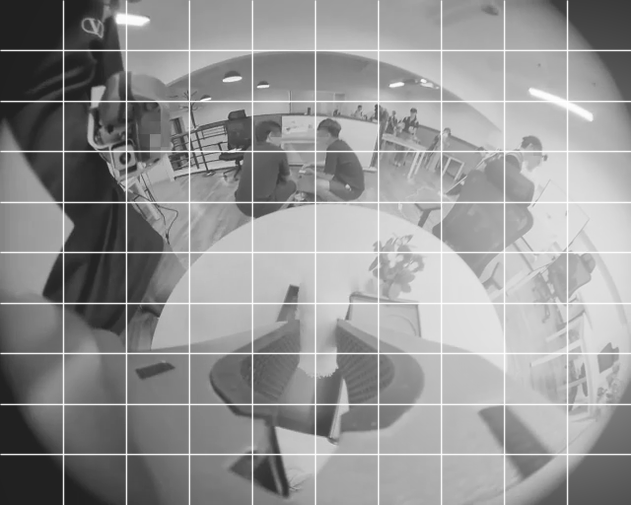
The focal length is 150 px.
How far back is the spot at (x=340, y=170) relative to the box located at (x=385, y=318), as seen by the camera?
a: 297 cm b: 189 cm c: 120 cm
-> c: 120 cm
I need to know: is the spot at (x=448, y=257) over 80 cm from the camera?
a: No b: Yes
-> a: No
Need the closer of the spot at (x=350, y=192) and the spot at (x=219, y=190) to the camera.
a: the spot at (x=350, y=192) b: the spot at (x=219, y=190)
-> a: the spot at (x=350, y=192)
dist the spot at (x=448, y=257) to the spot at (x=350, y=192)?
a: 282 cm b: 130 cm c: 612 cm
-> b: 130 cm
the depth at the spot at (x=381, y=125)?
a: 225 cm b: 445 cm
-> a: 225 cm
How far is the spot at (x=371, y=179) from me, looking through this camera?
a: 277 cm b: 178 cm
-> a: 277 cm
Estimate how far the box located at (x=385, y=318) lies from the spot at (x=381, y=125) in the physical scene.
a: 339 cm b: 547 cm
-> a: 339 cm
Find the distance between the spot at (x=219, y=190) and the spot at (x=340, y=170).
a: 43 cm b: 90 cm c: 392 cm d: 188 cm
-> d: 188 cm
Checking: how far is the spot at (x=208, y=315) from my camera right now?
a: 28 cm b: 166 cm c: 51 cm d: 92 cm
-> a: 28 cm
